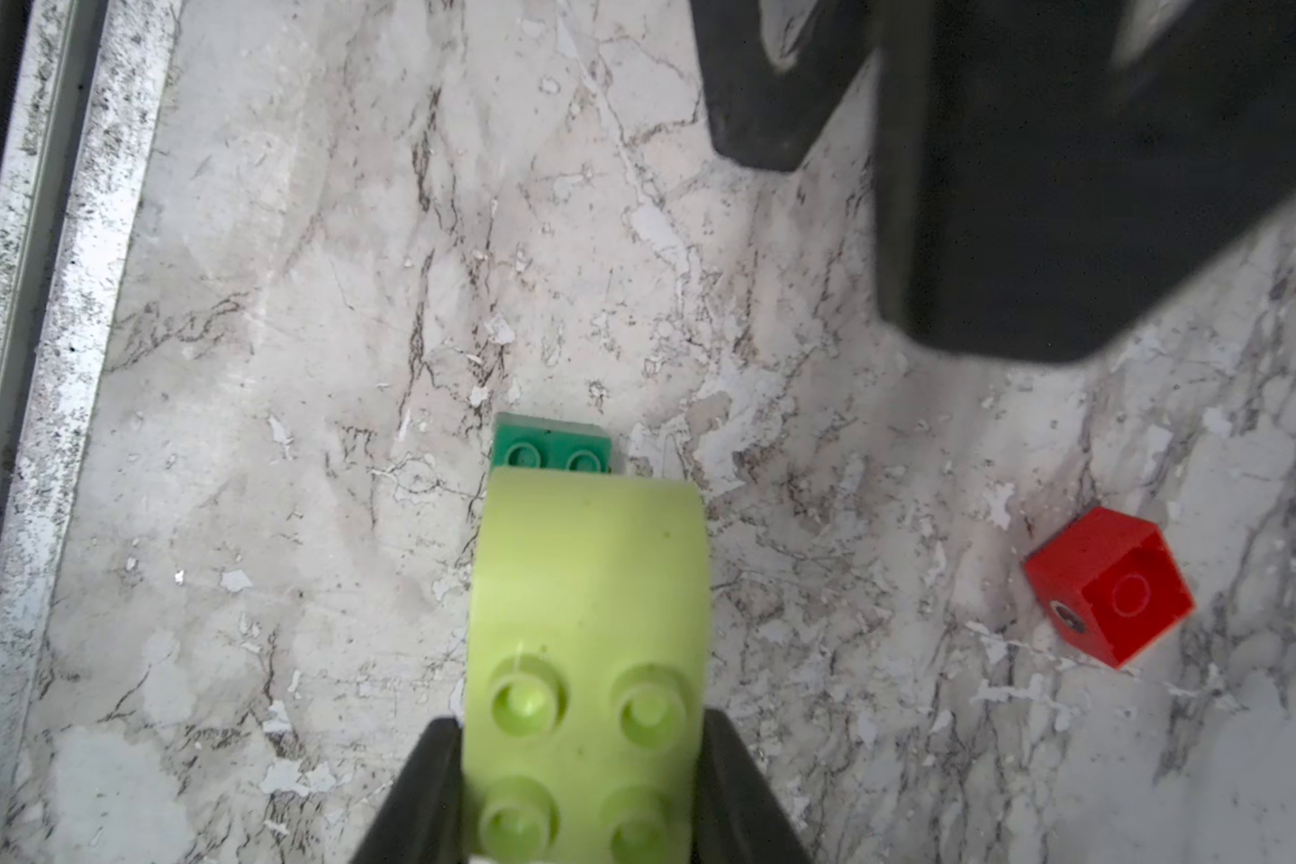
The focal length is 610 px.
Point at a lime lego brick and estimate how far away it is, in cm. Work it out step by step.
Pixel: (587, 654)
Opposite edges: (468, 662), (704, 683)
Size in the image = sqrt((704 - 468)**2 + (683 - 662)**2) = 237 px
Physical size ~ 3.0 cm
Depth = focal length * physical size / size in the image = 610 * 3.0 / 237 = 7.7 cm
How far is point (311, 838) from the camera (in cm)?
18.7
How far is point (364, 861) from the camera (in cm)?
5.8
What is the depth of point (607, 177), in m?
0.173
